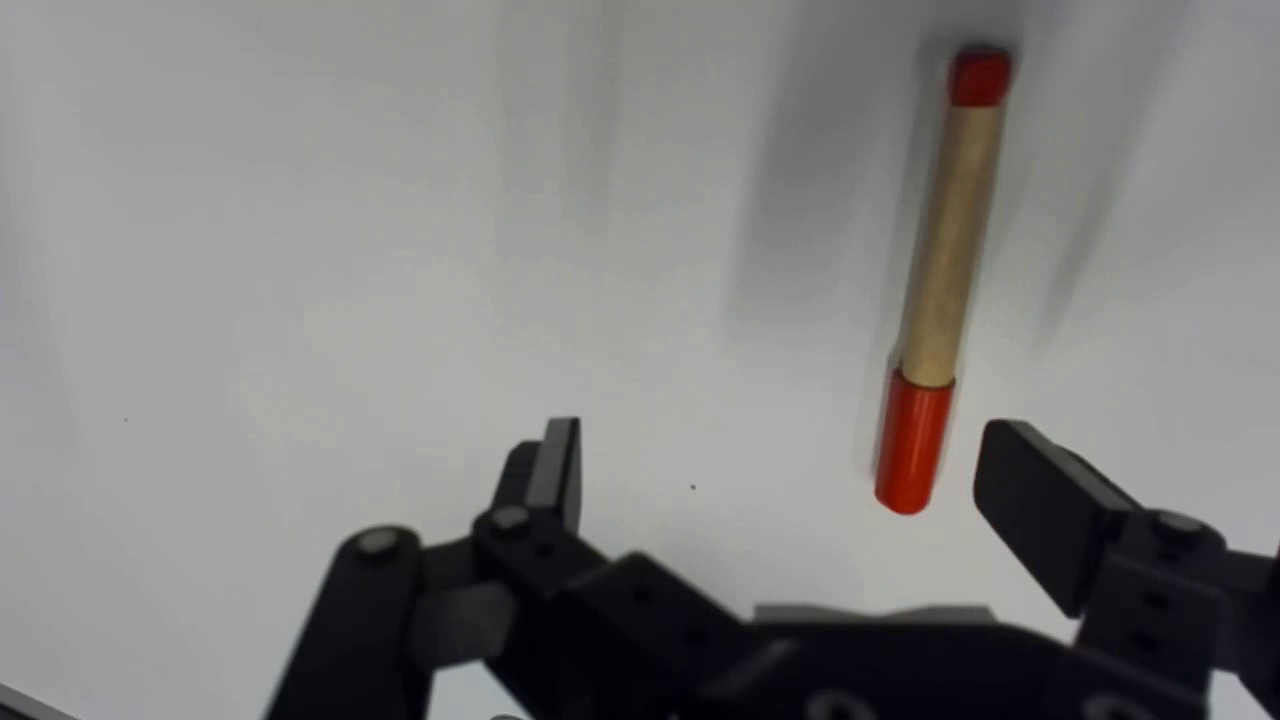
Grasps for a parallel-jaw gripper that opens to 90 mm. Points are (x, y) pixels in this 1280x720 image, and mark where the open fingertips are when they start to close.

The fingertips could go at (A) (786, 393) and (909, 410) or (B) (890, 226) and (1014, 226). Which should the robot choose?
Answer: B

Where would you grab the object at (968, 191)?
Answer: [[866, 303], [1008, 315]]

